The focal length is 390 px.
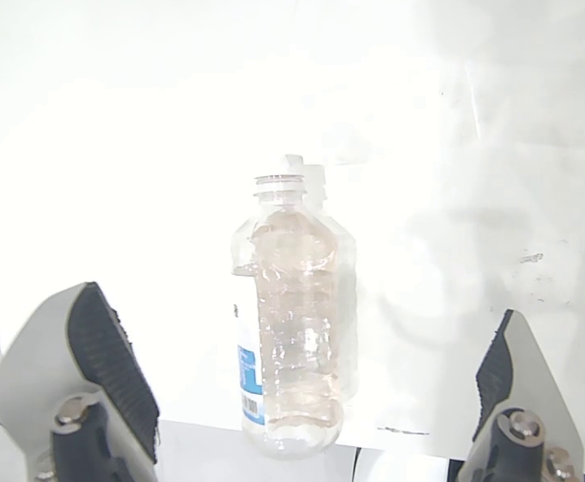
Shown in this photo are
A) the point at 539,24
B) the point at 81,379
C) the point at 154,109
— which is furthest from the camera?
the point at 154,109

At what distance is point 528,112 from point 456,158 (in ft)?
0.151

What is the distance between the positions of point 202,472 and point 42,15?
3.708 ft

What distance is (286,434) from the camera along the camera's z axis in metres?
0.226

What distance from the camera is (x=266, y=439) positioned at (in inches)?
8.76

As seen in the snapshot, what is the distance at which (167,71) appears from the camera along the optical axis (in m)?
0.279

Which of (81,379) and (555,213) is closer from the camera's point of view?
(81,379)

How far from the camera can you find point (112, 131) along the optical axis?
29.5 centimetres

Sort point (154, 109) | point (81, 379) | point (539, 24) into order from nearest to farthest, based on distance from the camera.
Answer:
point (81, 379)
point (539, 24)
point (154, 109)

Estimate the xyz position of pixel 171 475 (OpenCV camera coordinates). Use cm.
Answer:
(-36.5, 69.7, 107.8)

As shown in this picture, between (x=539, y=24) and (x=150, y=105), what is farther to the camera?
(x=150, y=105)

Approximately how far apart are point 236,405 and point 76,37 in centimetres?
29.3

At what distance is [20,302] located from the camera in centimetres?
33.5

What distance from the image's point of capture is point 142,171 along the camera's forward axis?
0.292 meters

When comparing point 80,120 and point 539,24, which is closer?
point 539,24

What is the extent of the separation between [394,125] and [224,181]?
0.386ft

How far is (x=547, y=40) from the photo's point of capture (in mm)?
222

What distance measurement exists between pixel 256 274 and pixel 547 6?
222 mm

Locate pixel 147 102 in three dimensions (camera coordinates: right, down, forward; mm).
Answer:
(-100, -96, 285)

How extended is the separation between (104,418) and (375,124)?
0.221 m

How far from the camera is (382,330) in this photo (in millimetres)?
261

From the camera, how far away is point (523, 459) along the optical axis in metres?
0.074

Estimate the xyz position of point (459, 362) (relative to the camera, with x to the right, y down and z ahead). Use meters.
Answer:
(0.113, 0.082, 0.250)
